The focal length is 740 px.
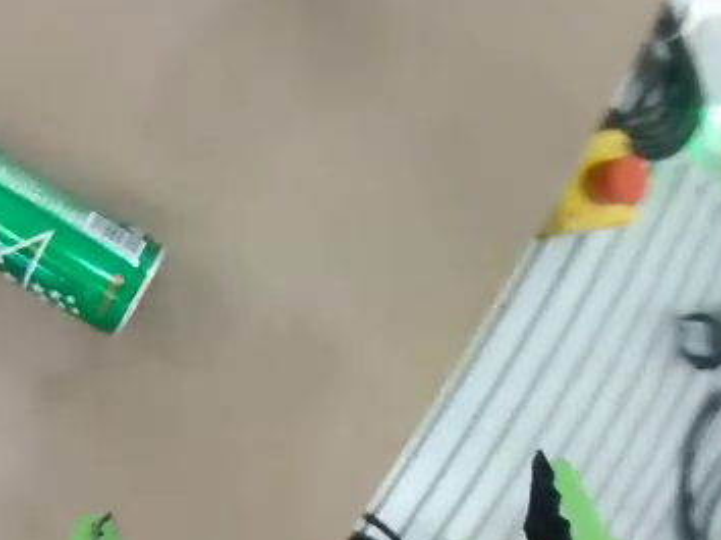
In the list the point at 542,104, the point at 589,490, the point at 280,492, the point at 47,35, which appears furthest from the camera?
the point at 589,490

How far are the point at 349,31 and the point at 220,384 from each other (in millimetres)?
210

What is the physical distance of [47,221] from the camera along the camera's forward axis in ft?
1.007

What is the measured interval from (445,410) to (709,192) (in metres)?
0.342

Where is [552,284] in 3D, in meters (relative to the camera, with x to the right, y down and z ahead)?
(0.161, 0.011, 0.605)

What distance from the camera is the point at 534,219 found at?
44.5 cm

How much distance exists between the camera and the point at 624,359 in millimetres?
631

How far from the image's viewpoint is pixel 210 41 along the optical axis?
38.3cm

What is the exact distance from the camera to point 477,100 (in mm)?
434

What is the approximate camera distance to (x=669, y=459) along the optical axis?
648 mm

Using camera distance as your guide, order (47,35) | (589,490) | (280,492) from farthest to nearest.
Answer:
(589,490) > (280,492) > (47,35)

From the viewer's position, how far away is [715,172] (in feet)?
2.160

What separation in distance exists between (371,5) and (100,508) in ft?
1.051

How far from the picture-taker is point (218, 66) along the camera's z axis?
1.260 feet

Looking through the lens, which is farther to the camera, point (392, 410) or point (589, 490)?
point (589, 490)

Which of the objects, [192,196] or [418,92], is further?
[418,92]

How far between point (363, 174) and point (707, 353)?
0.399 m

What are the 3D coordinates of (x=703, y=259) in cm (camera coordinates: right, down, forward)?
(33.1, -1.4, 66.0)

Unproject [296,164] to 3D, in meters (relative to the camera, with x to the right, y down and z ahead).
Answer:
(-0.034, -0.058, 0.398)

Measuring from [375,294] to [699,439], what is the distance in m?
0.430

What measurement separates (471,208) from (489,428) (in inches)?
9.14

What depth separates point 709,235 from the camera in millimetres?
663

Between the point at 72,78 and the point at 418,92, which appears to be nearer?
the point at 72,78
